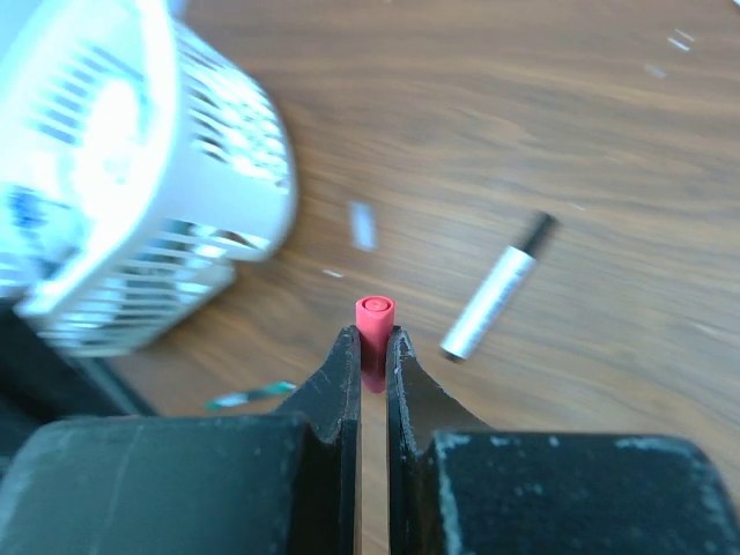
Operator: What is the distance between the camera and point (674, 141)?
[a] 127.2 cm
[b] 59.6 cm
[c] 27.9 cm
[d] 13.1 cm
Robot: [c] 27.9 cm
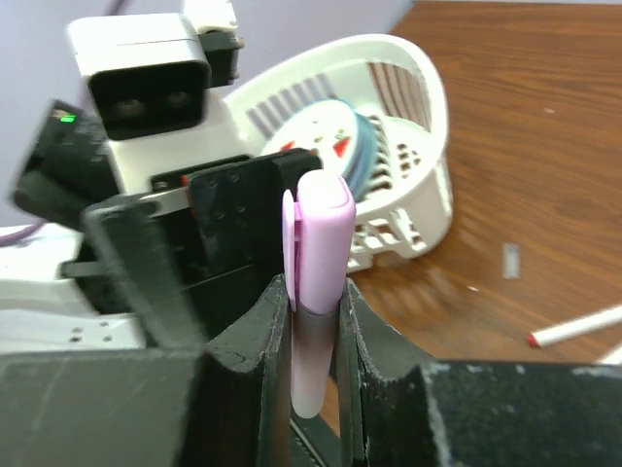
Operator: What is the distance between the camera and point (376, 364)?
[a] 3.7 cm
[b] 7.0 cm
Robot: [b] 7.0 cm
